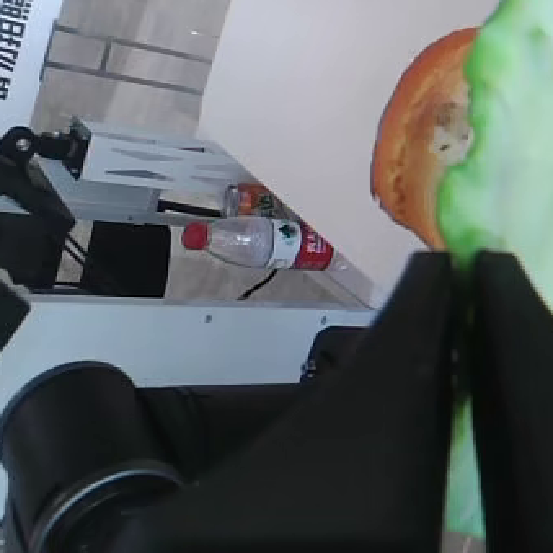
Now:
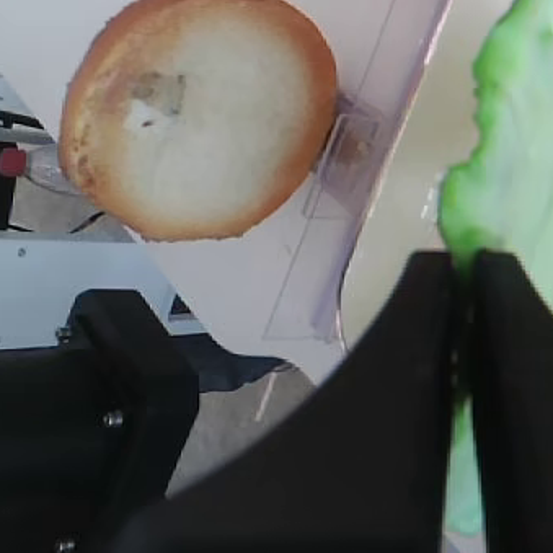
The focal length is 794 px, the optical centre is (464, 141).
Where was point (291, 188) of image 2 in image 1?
hidden
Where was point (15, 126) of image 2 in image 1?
[168, 212]
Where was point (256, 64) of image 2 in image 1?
hidden
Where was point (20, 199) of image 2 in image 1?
[173, 279]
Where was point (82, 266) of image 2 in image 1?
[258, 330]
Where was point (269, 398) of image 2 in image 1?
hidden
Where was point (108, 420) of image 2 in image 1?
hidden
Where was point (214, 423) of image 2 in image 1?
hidden
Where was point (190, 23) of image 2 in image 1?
hidden
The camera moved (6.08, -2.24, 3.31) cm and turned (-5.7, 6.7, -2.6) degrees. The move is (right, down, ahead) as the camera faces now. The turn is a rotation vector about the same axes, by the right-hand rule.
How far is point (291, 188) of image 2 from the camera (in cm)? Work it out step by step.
Match in image 1: hidden, so can't triangulate
Depth by eye ≈ 30.3 cm
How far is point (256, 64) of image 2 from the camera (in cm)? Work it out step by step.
Match in image 1: hidden, so can't triangulate
Depth by eye ≈ 27.5 cm
